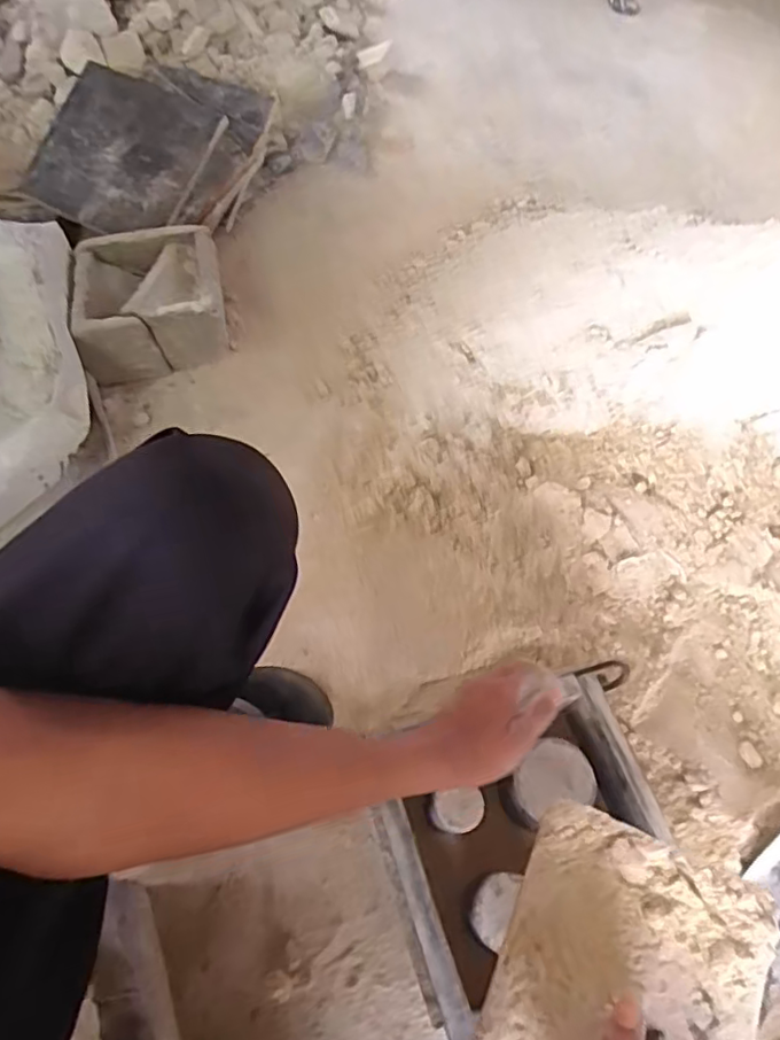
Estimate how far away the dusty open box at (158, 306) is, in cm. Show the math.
Edge pixels: (150, 229), (150, 380)
Physical span ≈ 22.2 cm
Span in pixels = 380 - 229 = 151 px
Focal length ≈ 660 px
Distance from the camera = focal length · physical span / span in pixels = 660 · 22.2 / 151 = 97.0 cm
